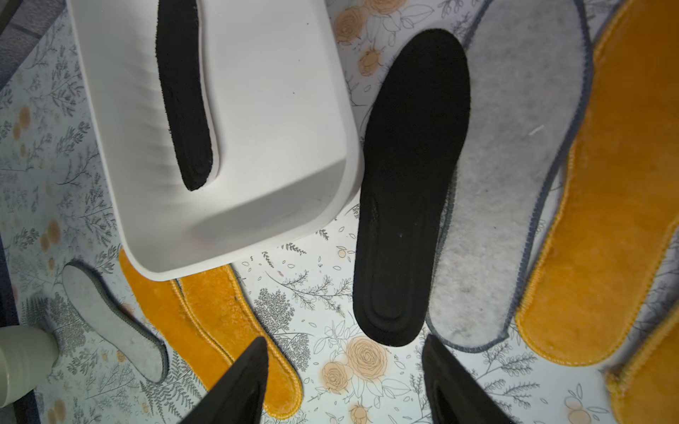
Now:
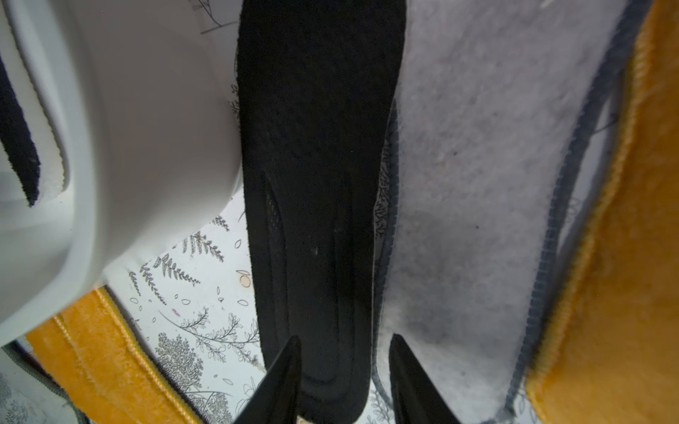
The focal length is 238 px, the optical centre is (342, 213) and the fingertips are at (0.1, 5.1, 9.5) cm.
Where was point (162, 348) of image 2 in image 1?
[261, 300]
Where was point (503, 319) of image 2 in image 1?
[505, 277]
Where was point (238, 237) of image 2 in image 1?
[342, 224]
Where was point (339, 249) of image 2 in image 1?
[415, 235]
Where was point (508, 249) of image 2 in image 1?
[509, 240]
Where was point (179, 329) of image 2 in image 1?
[280, 285]
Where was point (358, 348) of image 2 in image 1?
[419, 297]
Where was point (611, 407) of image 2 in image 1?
[558, 327]
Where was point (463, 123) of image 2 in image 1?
[491, 177]
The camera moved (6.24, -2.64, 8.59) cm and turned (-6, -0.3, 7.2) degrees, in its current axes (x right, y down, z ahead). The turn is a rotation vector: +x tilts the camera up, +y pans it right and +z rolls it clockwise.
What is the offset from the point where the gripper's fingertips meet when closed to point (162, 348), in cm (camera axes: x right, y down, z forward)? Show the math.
Same point in image 1: (261, 300)
Lens distortion: small
Corrected for the turn = (261, 300) rotated by (6, 0.3, -7.2) degrees = (275, 282)
Disparity in x = 275 - 162 = 113 px
Pixels from centre = 275 - 342 = -67 px
Depth = (focal length × move right - pixels from centre × move ahead) / disparity = (238 × 6.24 - (-67) × 8.59) / 113 = (1485.12 - (-575.53)) / 113 = 2060.65 / 113 = 18.2 cm
Right of the camera ≈ -13.8 cm
Down from the camera ≈ 9.6 cm
From the fingertips = (right, down, depth) - fingertips = (-13.8, 9.6, 18.2) - (0.1, 5.1, 9.5) = (-13.9, 4.5, 8.7) cm
Between the fingers? no
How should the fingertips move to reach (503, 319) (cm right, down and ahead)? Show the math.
Same point in image 1: (505, 277)
Lens distortion: small
Corrected for the turn = (505, 277) rotated by (6, 0.3, -7.2) degrees = (509, 231)
Disparity in y = 231 - 319 = -88 px
Pixels from centre = 231 - 213 = 18 px
Depth = (focal length × move down - pixels from centre × move ahead) / disparity = (238 × (-2.64) - 18 × 8.59) / (-88) = (-628.32 - 154.62) / (-88) = -782.94 / (-88) = 8.9 cm
Right of the camera ≈ 6.0 cm
Down from the camera ≈ 3.7 cm
From the fingertips = (right, down, depth) - fingertips = (6.0, 3.7, 8.9) - (0.1, 5.1, 9.5) = (5.9, -1.4, -0.6) cm
Between the fingers? no
